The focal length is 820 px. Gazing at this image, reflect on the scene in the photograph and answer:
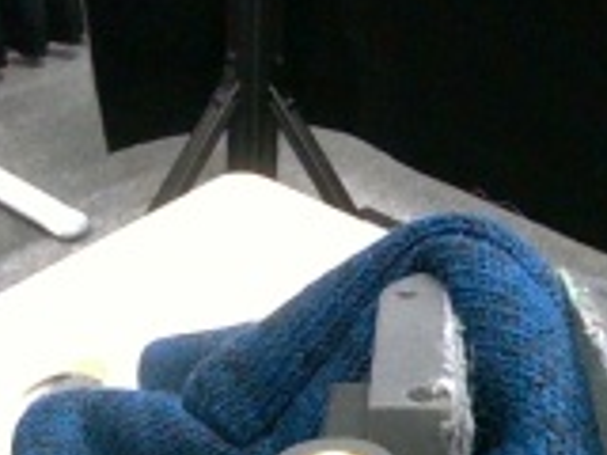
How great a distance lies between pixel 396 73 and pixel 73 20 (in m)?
1.174

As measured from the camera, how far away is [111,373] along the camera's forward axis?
1.564ft

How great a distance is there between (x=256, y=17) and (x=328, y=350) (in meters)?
1.476

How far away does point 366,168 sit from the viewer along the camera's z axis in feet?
6.216

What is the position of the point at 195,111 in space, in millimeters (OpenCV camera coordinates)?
(-204, -224, 1682)

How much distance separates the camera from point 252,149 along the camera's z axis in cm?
168.5

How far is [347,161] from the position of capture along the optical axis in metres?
1.917

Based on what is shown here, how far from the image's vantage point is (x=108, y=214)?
69.49 inches

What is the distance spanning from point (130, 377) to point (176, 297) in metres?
0.077

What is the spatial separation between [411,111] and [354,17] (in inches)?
7.93

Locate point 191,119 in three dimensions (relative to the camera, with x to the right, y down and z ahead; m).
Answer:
(-0.212, -0.210, 1.690)

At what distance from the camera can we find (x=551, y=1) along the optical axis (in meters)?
1.294

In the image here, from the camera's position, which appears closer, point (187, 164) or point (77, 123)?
point (187, 164)

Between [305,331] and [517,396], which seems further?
[305,331]

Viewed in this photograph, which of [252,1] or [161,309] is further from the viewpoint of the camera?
[252,1]

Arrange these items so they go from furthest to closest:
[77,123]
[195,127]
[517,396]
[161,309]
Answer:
[77,123]
[195,127]
[161,309]
[517,396]

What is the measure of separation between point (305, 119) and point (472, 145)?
39.7 centimetres

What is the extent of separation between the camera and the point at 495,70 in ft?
4.635

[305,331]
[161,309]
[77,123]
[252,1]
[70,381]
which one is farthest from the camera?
[77,123]

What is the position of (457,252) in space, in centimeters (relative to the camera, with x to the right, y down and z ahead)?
(2.2, 0.4, 11.5)

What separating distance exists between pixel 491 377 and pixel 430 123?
1488 millimetres

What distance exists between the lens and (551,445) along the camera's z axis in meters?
0.084

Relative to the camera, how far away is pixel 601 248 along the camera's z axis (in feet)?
4.692
